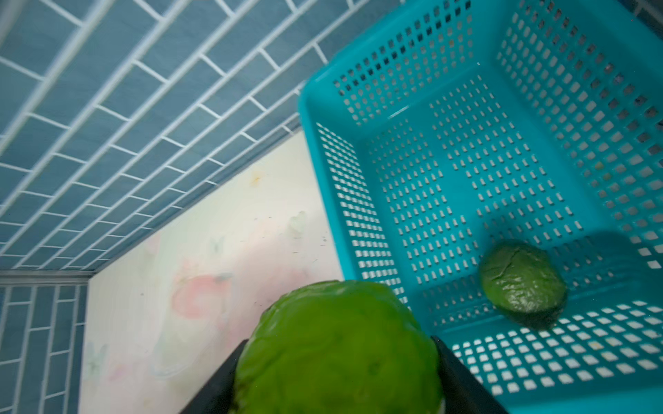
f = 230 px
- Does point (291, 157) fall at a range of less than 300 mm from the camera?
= nope
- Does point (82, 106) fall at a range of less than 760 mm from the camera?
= yep
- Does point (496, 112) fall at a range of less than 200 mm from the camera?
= nope
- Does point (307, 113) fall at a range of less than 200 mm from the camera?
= nope
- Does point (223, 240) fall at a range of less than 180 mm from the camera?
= nope
